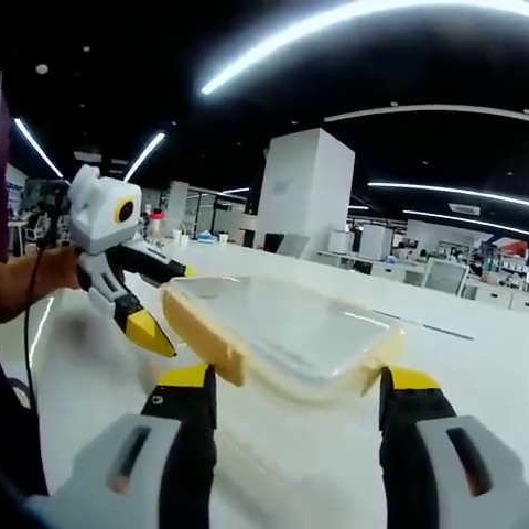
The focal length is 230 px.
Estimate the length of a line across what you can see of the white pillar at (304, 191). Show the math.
True size ~ 149.4 cm
Opposite edges: (261, 185), (349, 199)
Apparent size = sqrt((349 - 261)**2 + (199 - 185)**2) = 89 px
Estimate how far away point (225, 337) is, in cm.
11.6
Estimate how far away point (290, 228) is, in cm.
335.7
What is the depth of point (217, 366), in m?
0.118
